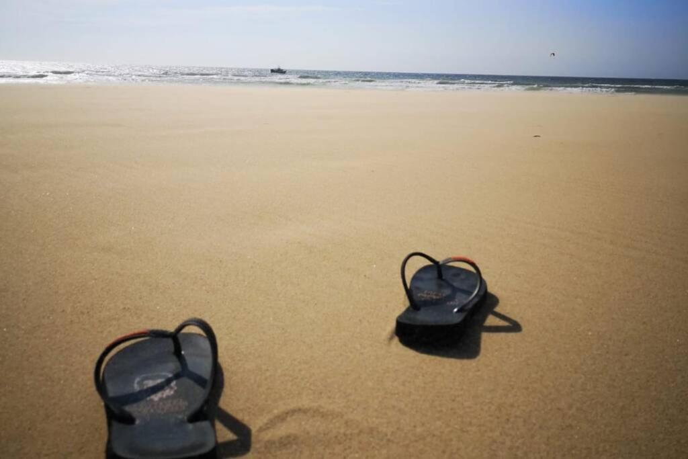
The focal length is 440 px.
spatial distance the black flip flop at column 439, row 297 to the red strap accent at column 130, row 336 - 36.1 centimeters
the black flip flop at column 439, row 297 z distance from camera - 57.6 centimeters
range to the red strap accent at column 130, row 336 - 42.6 centimeters
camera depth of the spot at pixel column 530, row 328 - 56.1 centimeters
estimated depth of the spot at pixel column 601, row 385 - 47.9 centimeters
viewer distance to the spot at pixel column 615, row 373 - 49.3 centimeters
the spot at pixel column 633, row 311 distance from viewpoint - 59.3 centimeters
